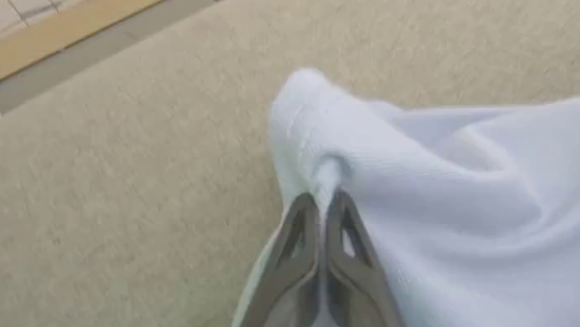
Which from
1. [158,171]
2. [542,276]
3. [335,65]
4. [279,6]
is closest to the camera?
[542,276]

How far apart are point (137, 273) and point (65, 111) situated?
10.0 centimetres

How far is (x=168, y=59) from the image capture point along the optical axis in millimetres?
222

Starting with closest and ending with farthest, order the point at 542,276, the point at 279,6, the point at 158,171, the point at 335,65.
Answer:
the point at 542,276, the point at 158,171, the point at 335,65, the point at 279,6

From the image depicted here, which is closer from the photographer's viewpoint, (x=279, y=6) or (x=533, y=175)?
(x=533, y=175)

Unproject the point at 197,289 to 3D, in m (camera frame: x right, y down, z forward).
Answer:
(-0.035, 0.048, 0.154)

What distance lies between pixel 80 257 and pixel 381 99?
147 millimetres

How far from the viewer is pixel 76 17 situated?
68.7 cm

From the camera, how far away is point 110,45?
0.73 metres

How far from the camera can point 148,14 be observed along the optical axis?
29.80 inches

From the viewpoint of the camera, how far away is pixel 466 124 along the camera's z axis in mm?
174

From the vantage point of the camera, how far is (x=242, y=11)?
0.24m

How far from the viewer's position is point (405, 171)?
13.7cm

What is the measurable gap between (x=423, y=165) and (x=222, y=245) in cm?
8.3

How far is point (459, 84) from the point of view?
196 mm

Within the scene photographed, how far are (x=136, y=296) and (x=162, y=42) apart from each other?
0.460 feet

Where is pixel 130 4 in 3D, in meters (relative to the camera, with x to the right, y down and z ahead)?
(-0.278, -0.278, 0.729)

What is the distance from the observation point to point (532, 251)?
146 mm

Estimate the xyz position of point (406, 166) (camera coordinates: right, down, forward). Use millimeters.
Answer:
(40, 1, 138)

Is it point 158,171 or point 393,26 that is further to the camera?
point 393,26

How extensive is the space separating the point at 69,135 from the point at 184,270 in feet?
0.31

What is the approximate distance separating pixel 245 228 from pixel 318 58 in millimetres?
99
